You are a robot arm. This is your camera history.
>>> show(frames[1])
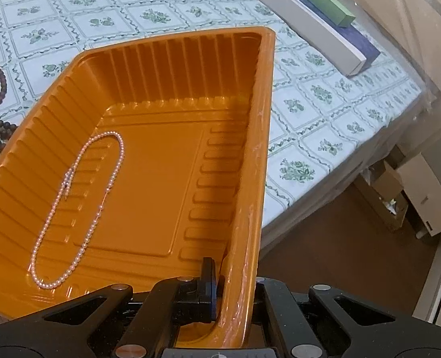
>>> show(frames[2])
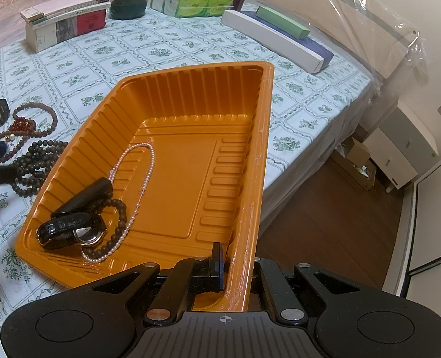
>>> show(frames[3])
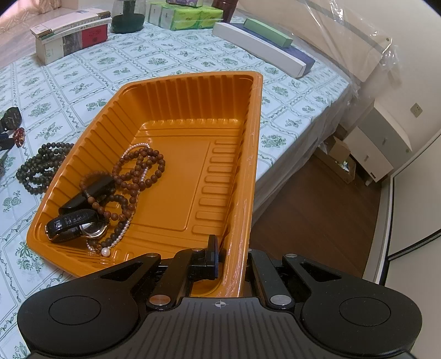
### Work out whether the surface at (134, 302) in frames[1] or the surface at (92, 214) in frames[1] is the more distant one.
surface at (92, 214) in frames[1]

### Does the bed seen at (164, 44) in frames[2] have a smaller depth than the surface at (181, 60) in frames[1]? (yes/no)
No

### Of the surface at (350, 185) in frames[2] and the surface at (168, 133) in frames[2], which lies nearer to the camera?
surface at (168, 133) in frames[2]

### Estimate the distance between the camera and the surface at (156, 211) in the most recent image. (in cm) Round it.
20

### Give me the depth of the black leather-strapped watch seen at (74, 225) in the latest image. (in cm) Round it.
16

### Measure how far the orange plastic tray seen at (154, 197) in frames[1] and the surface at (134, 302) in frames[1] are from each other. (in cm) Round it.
14

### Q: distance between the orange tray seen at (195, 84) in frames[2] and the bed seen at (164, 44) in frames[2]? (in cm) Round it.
30

